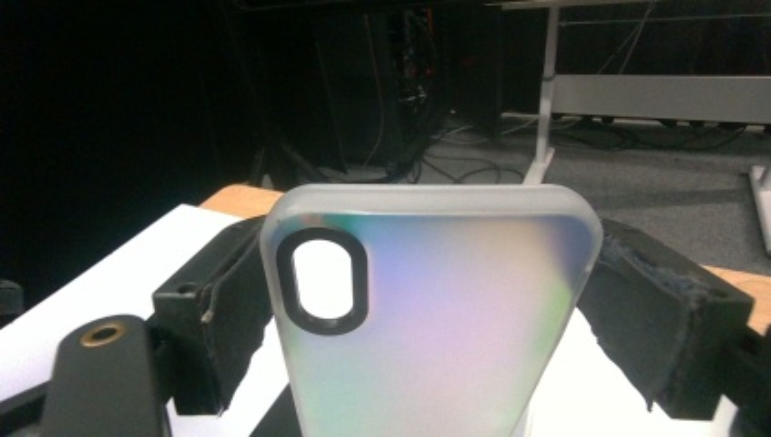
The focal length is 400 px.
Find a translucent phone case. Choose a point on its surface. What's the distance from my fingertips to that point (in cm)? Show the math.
Where the fingertips would meet: at (415, 240), depth ≈ 11.2 cm
Translucent phone case: at (428, 308), depth ≈ 7.8 cm
Ahead = object depth − fingertip depth = 7.8 − 11.2 = -3.4 cm
Right of the fingertips ≈ 0.0 cm
Down from the fingertips ≈ 1.2 cm
Total distance = √(ahead² + right² + down²) = √((-3.4)² + 0.0² + 1.2²) = 3.6 cm
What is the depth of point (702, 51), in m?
1.415
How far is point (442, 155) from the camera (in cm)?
193.3
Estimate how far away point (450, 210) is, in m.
0.068
